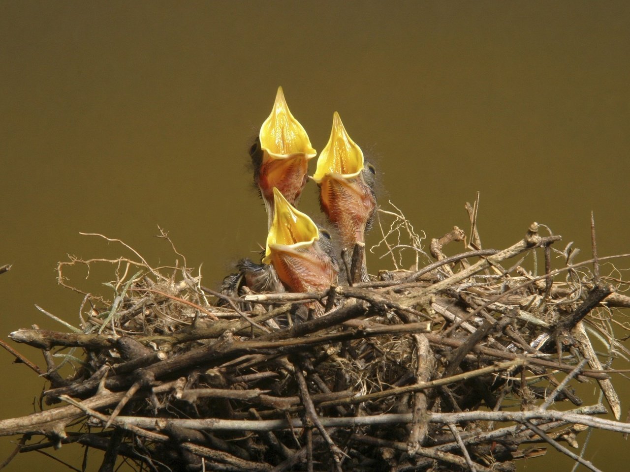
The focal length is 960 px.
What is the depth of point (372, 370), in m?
0.340
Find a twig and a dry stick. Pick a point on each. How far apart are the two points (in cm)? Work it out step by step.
Twig: at (563, 384), depth ≈ 30.8 cm
Dry stick: at (425, 384), depth ≈ 30.3 cm
Difference in the image plane ≈ 4.5 cm
Depth difference = 30.8 - 30.3 = 0.5 cm
Total distance = √(difference in the image plane² + depth difference²) = √(4.5² + 0.5²) = 4.5 cm
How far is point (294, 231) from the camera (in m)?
0.390
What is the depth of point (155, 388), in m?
0.310
